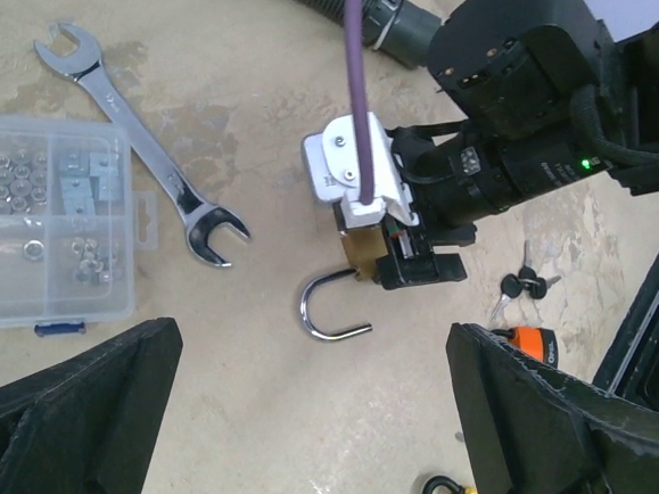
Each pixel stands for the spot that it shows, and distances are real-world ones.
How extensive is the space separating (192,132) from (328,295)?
6.91 inches

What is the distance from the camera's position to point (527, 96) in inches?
9.26

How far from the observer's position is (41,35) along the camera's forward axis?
1.252 ft

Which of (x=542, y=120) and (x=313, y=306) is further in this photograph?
(x=313, y=306)

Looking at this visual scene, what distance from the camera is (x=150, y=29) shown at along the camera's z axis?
41.9 cm

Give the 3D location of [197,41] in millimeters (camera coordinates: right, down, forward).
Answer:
(-116, -181, 433)

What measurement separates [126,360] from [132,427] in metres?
0.017

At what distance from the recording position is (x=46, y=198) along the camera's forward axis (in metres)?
0.314

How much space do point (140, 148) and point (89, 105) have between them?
5.1 centimetres

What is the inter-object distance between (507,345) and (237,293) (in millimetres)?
290

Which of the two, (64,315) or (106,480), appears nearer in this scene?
(106,480)

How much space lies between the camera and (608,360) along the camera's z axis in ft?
1.697

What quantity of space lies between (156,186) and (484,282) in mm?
314

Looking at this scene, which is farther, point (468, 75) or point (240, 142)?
point (240, 142)

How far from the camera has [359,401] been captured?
1.303 feet

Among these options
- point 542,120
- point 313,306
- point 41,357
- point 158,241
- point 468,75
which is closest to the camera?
point 468,75

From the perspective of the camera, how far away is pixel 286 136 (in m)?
0.441

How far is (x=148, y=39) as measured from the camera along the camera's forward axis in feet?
1.363

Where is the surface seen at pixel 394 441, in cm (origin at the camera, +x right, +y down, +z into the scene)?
(5.3, 15.9, 39.9)

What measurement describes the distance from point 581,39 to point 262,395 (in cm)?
30.3

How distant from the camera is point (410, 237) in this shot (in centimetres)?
30.6

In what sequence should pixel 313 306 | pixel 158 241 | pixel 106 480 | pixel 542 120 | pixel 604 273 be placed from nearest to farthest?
1. pixel 106 480
2. pixel 542 120
3. pixel 158 241
4. pixel 313 306
5. pixel 604 273

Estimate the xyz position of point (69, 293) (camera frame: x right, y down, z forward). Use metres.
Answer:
(-0.160, 0.028, 0.303)
